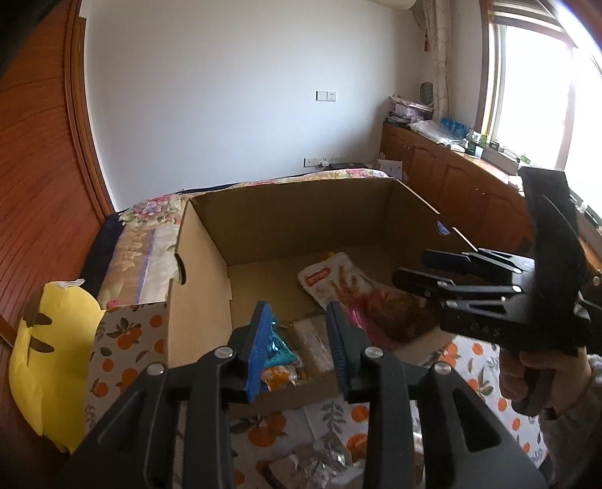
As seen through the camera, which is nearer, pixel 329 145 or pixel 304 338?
pixel 304 338

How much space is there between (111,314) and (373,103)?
7.231ft

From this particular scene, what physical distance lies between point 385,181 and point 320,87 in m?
1.673

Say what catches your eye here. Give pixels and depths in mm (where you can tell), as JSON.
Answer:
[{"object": "yellow plush toy", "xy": [49, 361]}, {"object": "teal snack packet", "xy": [278, 348], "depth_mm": 233}, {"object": "open cardboard box", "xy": [286, 222], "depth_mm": 323}, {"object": "orange-print cloth", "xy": [124, 339], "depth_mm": 231}, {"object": "small orange-and-white packet", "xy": [280, 376], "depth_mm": 205}]

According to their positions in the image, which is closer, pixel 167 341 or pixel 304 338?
pixel 167 341

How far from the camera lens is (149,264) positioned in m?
0.643

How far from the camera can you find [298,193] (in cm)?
30.0

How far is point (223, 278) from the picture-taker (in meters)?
0.302

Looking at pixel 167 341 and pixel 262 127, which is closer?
pixel 167 341

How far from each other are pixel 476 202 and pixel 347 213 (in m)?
1.311

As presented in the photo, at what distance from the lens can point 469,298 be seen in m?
0.122

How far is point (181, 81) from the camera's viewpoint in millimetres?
1175

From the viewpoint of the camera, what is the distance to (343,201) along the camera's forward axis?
1.072ft

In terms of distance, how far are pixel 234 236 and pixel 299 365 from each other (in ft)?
0.622

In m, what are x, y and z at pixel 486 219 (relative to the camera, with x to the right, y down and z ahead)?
(1.138, -0.183, 1.059)

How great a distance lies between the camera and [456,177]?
122.8 cm

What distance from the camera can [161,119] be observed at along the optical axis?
1.309 meters

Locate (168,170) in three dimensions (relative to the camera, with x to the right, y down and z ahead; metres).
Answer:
(-1.061, -0.644, 1.585)
